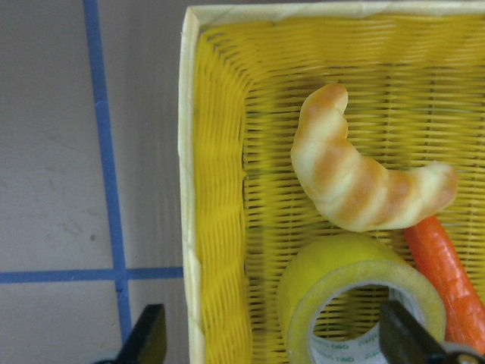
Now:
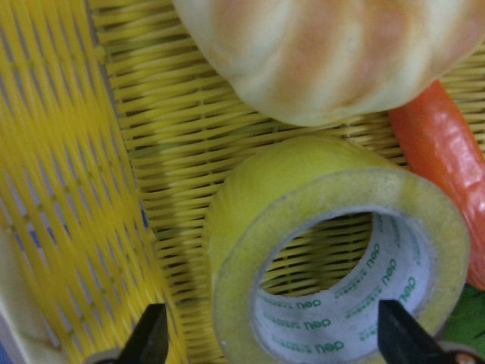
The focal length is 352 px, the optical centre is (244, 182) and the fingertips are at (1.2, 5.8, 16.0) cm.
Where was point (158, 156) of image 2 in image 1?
[261, 233]
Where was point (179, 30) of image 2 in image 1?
[287, 168]
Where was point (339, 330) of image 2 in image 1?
out of view
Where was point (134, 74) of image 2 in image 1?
[258, 187]
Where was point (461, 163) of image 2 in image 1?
[446, 265]
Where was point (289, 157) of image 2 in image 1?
[340, 246]
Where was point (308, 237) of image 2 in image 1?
[344, 299]
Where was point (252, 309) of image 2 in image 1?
[310, 333]
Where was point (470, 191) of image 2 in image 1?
[451, 284]
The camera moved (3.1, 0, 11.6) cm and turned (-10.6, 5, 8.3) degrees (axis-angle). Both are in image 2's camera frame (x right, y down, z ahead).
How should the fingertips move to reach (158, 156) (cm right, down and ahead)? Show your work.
In image 1: (261, 233)
Lens distortion: small
Without the rotation = (261, 233) rotated by (10.6, -5, -8.3) degrees = (233, 167)
Shift in x = 233 - 158 = 75 px
Pixels from centre = 233 - 244 = -11 px
Depth = (focal length * move right - pixels from centre * move ahead) / shift = (352 * 3.1 - (-11) * 11.6) / 75 = (1091.2 - (-127.6)) / 75 = 1218.8 / 75 = 16.3 cm
Right of the camera = (x - centre x) * depth / focal length = (158 - 244) * 16.3 / 352 = -4.0 cm
Down from the camera = (y - centre y) * depth / focal length = (156 - 182) * 16.3 / 352 = -1.2 cm
Offset = (right, down, depth) - fingertips = (-4.0, -1.2, 16.3) - (1.2, 5.8, 16.0) = (-5.2, -7.0, 0.3) cm
If I closed now, would that point be between the fingertips? no
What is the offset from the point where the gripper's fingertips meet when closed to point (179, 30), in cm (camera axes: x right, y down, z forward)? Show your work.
In image 1: (287, 168)
Lens distortion: small
Without the rotation = (287, 168) rotated by (10.6, -5, -8.3) degrees = (250, 98)
Shift in x = 250 - 179 = 71 px
Pixels from centre = 250 - 244 = 6 px
Depth = (focal length * move right - pixels from centre * move ahead) / shift = (352 * 3.1 - 6 * 11.6) / 71 = (1091.2 - 69.6) / 71 = 1021.6 / 71 = 14.4 cm
Right of the camera = (x - centre x) * depth / focal length = (179 - 244) * 14.4 / 352 = -2.7 cm
Down from the camera = (y - centre y) * depth / focal length = (30 - 182) * 14.4 / 352 = -6.2 cm
Offset = (right, down, depth) - fingertips = (-2.7, -6.2, 14.4) - (1.2, 5.8, 16.0) = (-3.9, -12.0, -1.6) cm
If I closed now, would that point be between the fingertips? no
